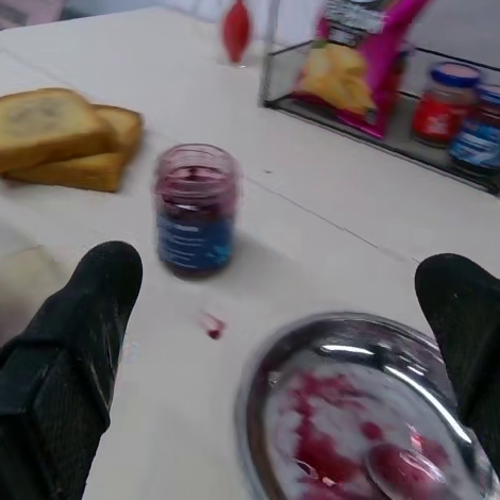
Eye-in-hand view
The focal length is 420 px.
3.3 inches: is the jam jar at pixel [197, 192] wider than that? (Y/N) N
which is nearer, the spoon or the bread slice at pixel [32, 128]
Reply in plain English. Between the spoon and the bread slice at pixel [32, 128], the one more in the foreground is the spoon.
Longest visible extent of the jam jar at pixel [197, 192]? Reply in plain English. Based on the photo, the length of the jam jar at pixel [197, 192] is estimated at 3.5 inches.
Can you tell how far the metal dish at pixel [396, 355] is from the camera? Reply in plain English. Relative to the camera, the metal dish at pixel [396, 355] sits at a depth of 9.6 inches.
